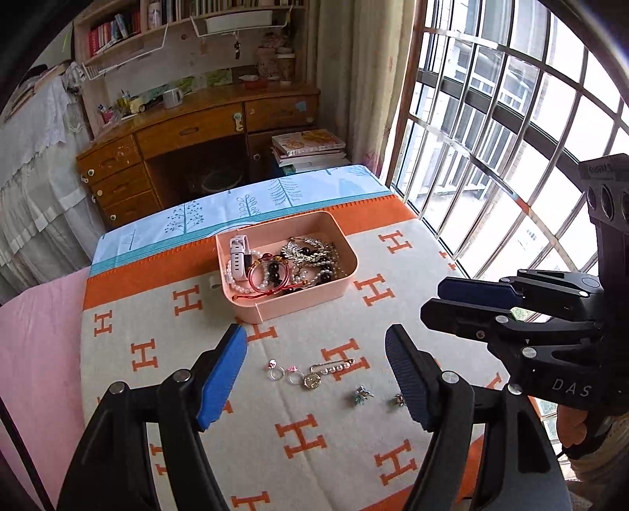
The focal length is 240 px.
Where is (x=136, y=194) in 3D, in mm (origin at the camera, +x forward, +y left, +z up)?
(917, 867, 354)

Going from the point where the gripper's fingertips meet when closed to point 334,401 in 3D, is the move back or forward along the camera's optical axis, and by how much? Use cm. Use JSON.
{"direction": "forward", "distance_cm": 11.7}

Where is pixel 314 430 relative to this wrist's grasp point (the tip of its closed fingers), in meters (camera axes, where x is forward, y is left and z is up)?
(0.096, -0.002, -0.148)

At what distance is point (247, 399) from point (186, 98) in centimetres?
135.9

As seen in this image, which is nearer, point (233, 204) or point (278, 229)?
point (278, 229)

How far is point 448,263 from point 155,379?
1.597 ft

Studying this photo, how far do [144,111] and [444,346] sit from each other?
152.7 cm

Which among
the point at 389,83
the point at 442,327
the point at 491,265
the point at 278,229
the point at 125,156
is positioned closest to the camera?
the point at 442,327

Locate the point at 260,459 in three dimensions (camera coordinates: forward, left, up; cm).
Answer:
(20.1, 5.8, -21.4)

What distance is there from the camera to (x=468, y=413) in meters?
0.052

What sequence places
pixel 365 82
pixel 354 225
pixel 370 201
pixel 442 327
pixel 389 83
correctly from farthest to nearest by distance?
pixel 365 82
pixel 389 83
pixel 370 201
pixel 354 225
pixel 442 327

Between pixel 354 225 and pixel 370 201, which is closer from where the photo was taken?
pixel 354 225

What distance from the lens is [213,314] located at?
12.12 inches

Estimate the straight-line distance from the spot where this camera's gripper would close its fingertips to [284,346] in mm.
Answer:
173

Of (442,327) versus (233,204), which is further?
(233,204)

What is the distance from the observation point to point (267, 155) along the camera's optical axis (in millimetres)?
1037

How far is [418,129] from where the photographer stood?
0.821 m

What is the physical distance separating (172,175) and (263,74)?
768 millimetres

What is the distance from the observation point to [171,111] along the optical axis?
2.482 feet

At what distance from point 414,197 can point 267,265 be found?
858 mm

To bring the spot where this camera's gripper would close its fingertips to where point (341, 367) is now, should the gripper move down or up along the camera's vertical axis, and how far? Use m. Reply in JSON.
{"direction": "down", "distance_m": 0.084}

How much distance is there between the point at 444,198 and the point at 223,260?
159.0cm

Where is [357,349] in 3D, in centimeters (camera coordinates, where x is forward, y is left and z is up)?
(28.7, -5.6, -10.3)

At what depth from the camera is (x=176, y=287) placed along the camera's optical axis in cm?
33.0

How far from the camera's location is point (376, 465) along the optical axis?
198mm

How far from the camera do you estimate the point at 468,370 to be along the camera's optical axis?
0.863 feet

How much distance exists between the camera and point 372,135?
669mm
